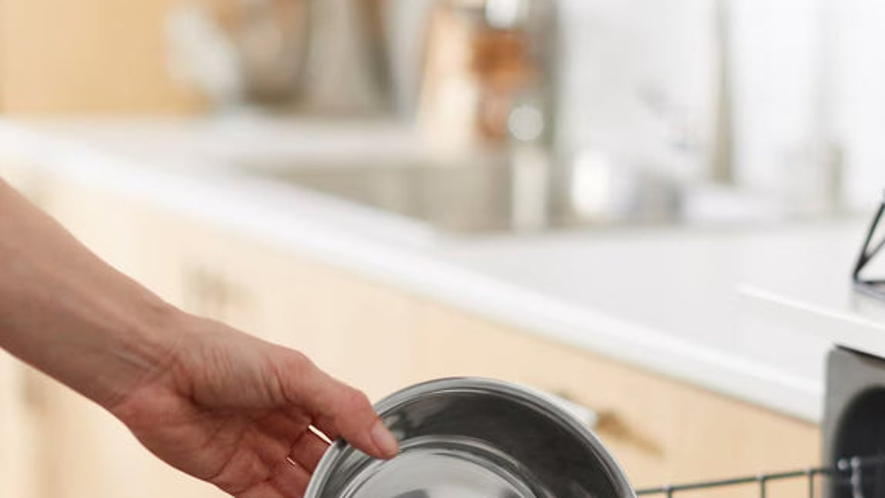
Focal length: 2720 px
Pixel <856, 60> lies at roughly 262 cm from the camera.
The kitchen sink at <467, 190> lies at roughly 305 cm from the camera.
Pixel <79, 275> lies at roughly 136 cm from the camera.
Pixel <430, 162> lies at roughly 303 cm from the camera.
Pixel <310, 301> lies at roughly 240 cm from the camera.
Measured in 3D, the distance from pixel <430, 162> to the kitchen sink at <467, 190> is 5 cm.
